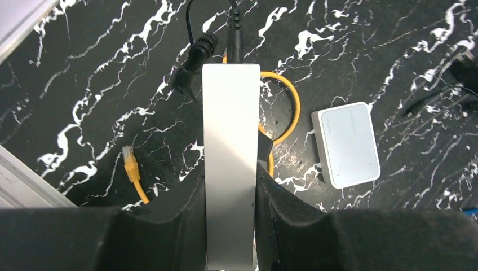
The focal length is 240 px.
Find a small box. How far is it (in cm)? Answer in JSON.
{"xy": [342, 122], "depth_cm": 30.7}
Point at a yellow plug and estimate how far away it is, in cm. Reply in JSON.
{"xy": [132, 167], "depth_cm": 29.5}
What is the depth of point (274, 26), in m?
0.320
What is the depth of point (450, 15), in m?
0.345
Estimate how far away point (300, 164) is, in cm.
32.8
